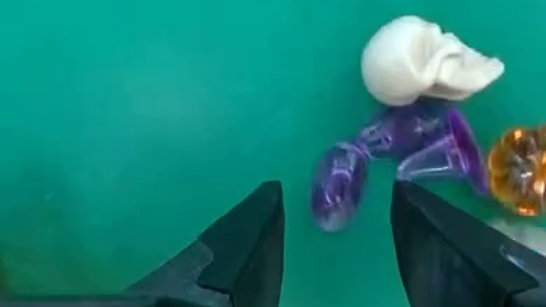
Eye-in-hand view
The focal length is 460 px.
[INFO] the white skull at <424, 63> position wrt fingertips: 2.1 centimeters right / 3.2 centimeters up / 1.0 centimeters forward
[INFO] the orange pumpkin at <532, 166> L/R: right
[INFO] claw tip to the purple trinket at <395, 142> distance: 2.3 centimeters
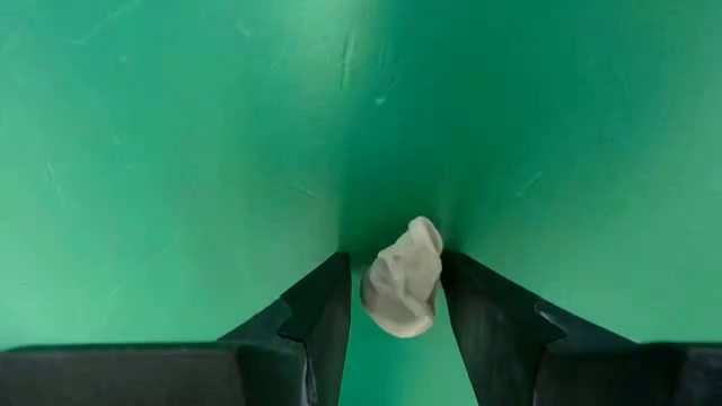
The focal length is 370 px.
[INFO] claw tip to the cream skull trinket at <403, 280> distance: 1.3 centimeters
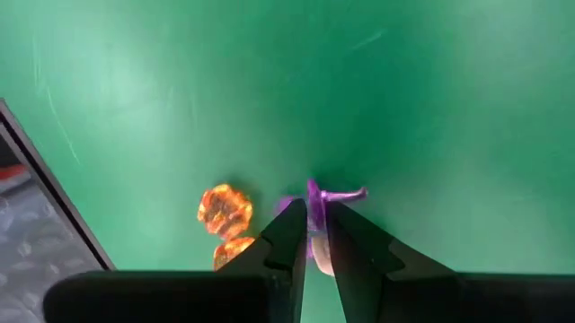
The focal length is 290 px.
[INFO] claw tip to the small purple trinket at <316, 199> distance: 0.9 centimeters
